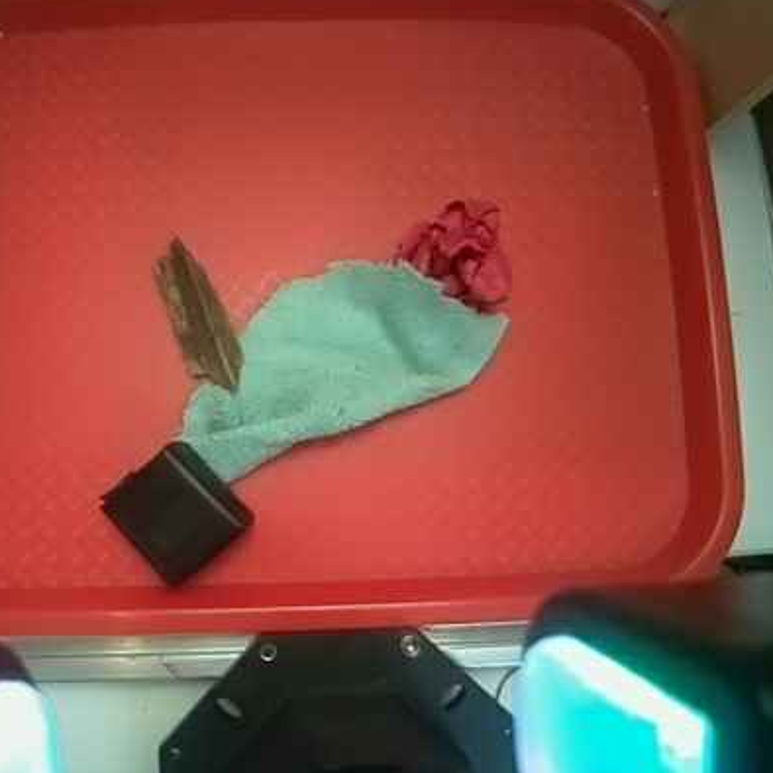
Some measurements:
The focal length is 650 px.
1. Does the black block fit in 0.06 m of space side to side?
yes
2. Does the wood chip fit in 0.05 m of space side to side?
yes
3. what is distance of the blue cloth to the camera
0.283 m
4. How much is the distance from the black block near (177, 513) to the blue cloth near (352, 361)?
0.099 m
5. What would a ruler say the wood chip is, lengthwise?
0.070 m
